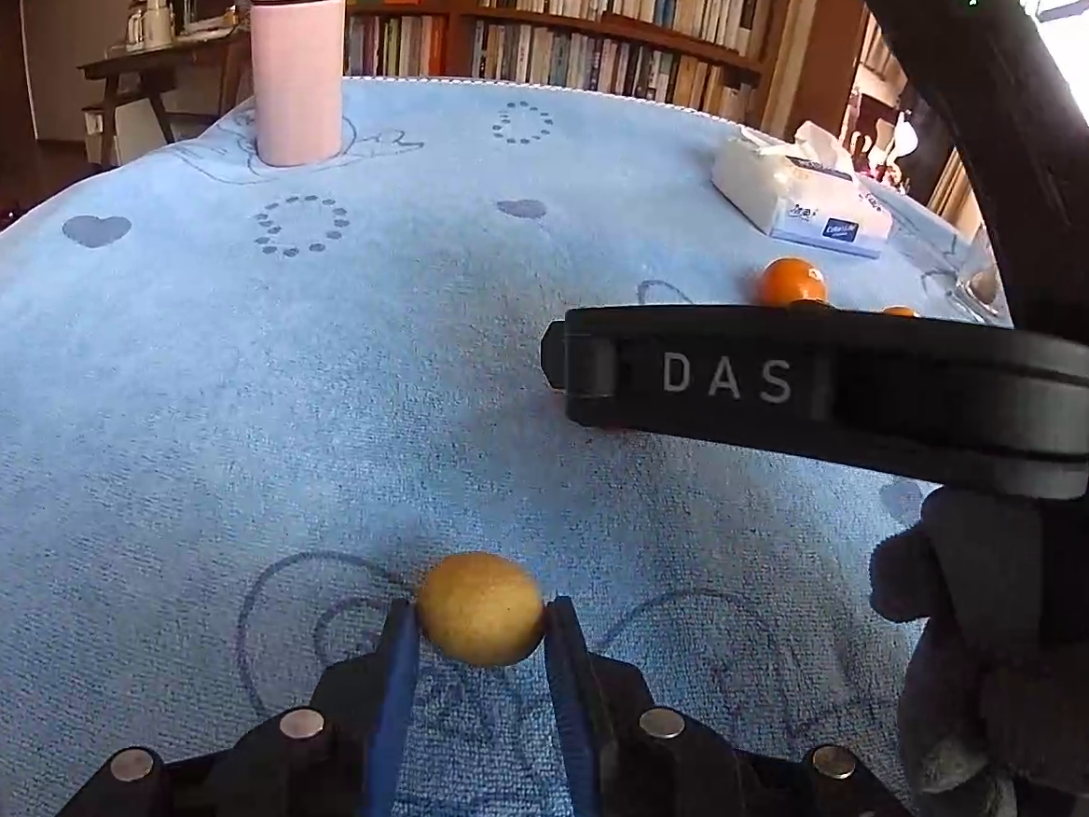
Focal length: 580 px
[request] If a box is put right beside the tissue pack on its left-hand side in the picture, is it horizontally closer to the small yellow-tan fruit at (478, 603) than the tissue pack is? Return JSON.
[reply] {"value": "yes"}
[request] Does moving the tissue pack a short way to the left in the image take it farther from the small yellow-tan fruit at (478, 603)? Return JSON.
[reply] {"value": "no"}
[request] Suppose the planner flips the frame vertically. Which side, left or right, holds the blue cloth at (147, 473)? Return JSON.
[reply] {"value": "left"}
